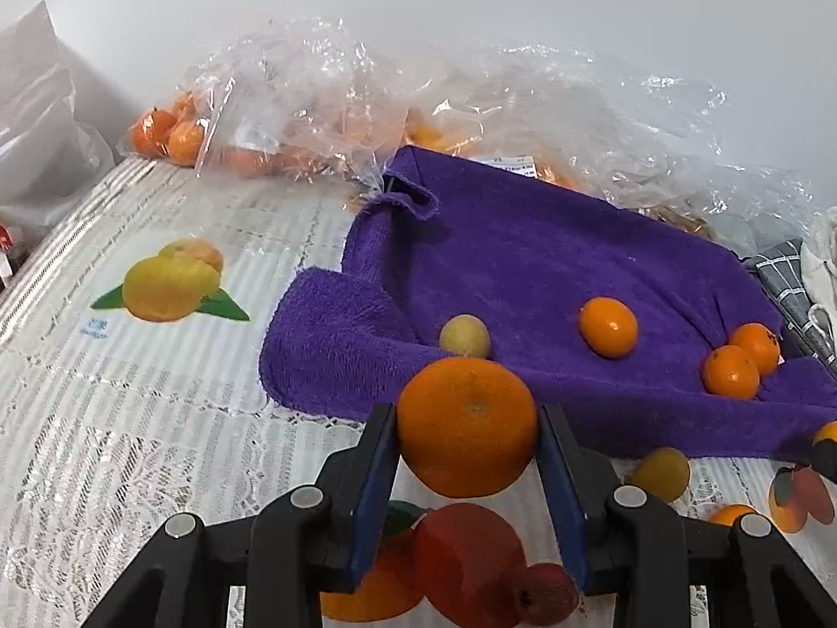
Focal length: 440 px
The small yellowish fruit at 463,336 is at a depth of 0.190 meters.
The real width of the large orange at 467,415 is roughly 0.035 meters.
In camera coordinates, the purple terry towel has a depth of 0.297 meters.
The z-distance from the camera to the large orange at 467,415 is 0.102 meters.
